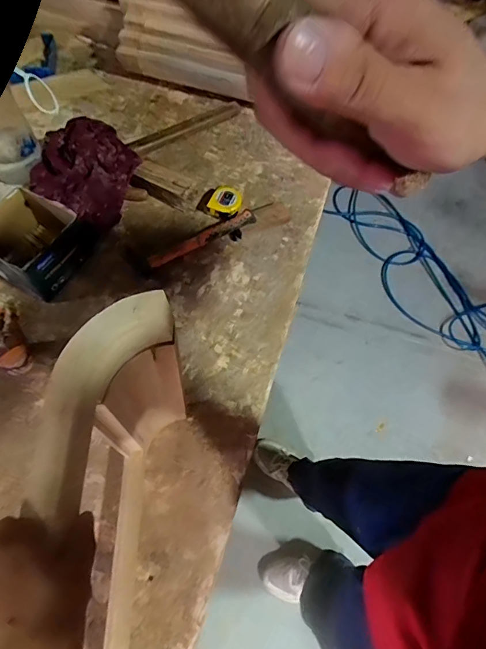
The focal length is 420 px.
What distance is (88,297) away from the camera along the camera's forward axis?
77.6 cm

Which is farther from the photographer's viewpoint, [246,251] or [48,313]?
[246,251]

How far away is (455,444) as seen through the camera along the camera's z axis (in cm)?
147.2

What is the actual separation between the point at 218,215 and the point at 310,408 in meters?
0.861

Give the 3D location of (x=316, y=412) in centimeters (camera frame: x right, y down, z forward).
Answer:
(26.3, 31.2, 148.0)

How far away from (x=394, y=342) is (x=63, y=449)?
5.086ft

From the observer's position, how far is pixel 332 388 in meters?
1.544

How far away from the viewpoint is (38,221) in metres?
0.796

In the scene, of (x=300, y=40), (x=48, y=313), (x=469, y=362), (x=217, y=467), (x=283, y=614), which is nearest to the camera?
(x=300, y=40)

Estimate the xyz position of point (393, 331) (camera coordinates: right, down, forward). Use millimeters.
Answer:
(610, 29, 1694)

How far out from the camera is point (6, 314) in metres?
0.595

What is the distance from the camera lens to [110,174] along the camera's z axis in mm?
822

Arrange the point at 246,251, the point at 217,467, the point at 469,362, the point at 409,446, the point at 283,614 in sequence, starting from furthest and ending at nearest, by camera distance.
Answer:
the point at 469,362 > the point at 409,446 > the point at 283,614 > the point at 246,251 > the point at 217,467

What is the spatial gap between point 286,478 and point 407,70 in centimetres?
129.9

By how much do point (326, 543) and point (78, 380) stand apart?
1.199m

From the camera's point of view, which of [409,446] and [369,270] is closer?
[409,446]

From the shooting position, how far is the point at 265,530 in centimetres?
131.3

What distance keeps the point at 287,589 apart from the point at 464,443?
2.553 ft

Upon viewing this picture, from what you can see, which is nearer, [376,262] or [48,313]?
[48,313]

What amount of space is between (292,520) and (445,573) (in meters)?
1.007

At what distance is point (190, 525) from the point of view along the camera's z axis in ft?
2.075

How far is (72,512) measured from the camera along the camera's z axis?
297mm

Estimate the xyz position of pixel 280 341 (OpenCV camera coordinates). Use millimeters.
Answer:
(71, 32, 782)
